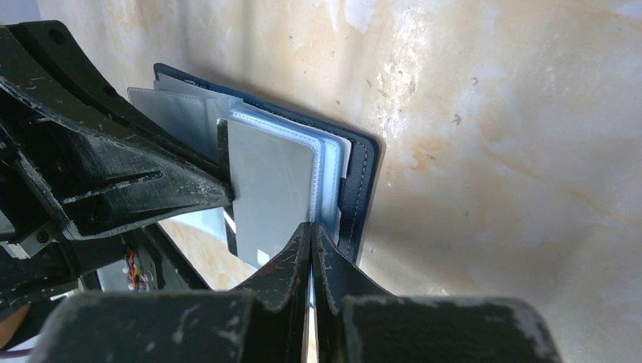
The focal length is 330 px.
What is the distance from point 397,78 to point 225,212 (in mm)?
124

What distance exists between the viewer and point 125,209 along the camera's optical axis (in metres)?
0.17

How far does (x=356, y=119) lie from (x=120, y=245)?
40.3 cm

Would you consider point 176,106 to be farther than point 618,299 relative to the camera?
Yes

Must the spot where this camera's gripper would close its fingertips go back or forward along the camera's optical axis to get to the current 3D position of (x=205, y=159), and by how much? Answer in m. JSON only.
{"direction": "forward", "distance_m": 0.023}

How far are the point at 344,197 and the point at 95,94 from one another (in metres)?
0.13

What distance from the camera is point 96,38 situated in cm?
31.6

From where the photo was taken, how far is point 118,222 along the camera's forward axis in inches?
6.76

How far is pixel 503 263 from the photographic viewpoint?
0.10 meters

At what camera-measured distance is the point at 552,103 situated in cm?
8.2

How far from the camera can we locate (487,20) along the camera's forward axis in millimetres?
87

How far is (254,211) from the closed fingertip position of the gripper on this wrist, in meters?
0.04

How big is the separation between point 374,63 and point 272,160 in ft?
0.21

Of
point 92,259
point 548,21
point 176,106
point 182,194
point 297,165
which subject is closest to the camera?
point 548,21

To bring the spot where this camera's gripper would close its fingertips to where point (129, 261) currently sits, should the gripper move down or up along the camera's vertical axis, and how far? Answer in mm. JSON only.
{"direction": "down", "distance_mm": 78}

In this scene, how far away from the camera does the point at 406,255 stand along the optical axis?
5.06 inches

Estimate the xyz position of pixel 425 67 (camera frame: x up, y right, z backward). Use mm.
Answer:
(36, 33, -102)

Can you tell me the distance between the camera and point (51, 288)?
0.36 m

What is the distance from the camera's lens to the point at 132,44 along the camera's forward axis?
258 mm

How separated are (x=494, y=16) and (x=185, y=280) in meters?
0.34

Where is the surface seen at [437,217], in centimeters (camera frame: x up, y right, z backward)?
(-1.2, 4.1, -11.4)

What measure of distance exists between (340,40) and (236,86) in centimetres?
7.6

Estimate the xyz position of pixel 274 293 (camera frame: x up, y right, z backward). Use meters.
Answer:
(-0.024, -0.010, -0.072)

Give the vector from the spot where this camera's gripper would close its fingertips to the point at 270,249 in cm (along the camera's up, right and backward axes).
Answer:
(-1.5, -2.3, -2.7)

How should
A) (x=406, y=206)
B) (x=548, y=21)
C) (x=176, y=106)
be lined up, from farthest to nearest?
(x=176, y=106)
(x=406, y=206)
(x=548, y=21)

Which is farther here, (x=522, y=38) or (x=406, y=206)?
(x=406, y=206)

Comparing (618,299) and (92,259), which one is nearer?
(618,299)
